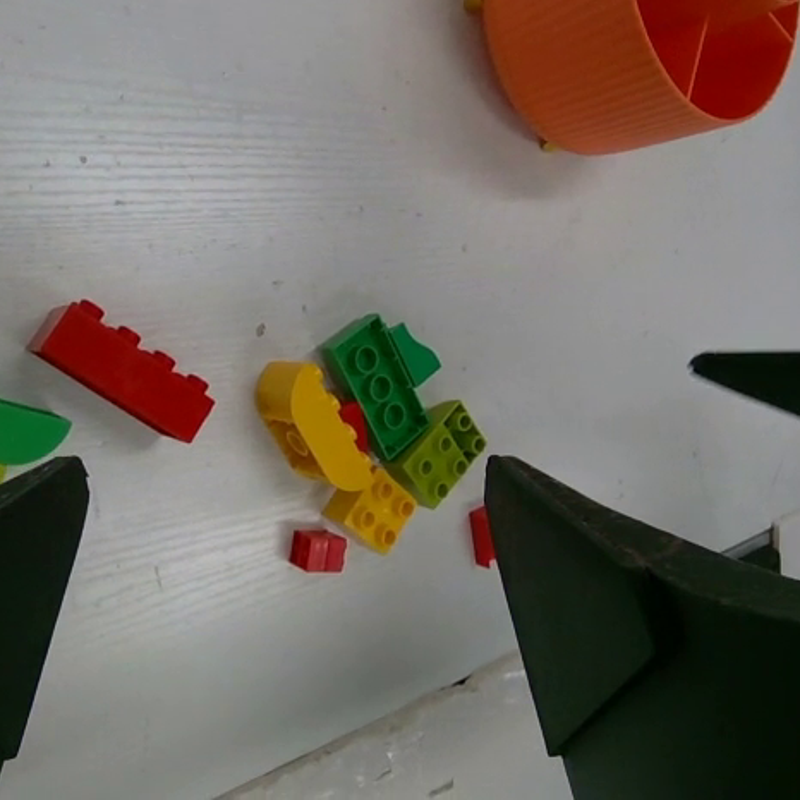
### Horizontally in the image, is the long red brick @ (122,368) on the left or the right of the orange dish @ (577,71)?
left

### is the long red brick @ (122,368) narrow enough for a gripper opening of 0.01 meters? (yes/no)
no

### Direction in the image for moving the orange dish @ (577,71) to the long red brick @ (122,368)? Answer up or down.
down

